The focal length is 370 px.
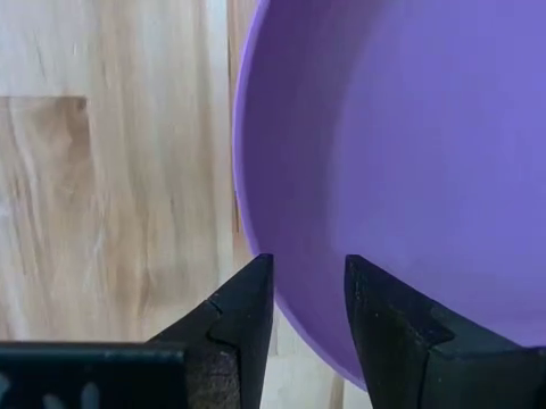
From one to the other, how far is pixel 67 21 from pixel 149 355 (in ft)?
0.379

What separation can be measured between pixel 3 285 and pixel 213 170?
0.274 ft

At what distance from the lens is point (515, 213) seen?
148mm

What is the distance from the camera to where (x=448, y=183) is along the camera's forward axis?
14.3 cm

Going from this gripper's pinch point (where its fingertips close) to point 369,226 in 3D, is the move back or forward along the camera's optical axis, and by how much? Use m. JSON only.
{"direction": "forward", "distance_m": 0.034}

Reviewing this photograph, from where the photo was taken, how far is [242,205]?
118mm

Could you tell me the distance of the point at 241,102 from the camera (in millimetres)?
111

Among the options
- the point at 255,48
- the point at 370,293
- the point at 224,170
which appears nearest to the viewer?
the point at 370,293

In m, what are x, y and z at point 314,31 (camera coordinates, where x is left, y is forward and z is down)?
(-0.013, 0.118, -0.056)

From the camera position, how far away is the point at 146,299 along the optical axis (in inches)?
5.37

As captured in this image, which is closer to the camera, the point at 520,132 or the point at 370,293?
the point at 370,293

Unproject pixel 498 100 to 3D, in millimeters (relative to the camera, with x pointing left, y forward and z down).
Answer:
(-85, 136, -39)

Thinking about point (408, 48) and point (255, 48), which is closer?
point (255, 48)

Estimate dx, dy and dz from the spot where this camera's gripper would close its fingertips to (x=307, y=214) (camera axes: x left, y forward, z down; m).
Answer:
(-0.001, 0.026, -0.017)

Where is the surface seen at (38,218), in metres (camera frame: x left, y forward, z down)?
(0.079, 0.125, 0.005)

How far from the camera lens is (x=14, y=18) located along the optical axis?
11.0 centimetres

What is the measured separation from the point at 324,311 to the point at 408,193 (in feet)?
0.183

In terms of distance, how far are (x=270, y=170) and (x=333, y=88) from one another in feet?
0.123

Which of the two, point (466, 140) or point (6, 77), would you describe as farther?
point (466, 140)

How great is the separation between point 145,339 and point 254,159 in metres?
0.081

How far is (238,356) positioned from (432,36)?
126 mm

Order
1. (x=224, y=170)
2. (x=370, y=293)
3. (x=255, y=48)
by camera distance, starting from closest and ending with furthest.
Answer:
(x=370, y=293), (x=255, y=48), (x=224, y=170)

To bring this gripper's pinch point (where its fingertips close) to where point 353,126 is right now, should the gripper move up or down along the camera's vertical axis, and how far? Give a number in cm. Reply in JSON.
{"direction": "up", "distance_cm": 4.9}

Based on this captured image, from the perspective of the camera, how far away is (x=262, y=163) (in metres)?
0.121

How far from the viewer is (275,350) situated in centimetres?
14.9

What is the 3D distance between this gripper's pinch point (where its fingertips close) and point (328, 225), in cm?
3.5

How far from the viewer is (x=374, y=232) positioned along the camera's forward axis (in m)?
0.144
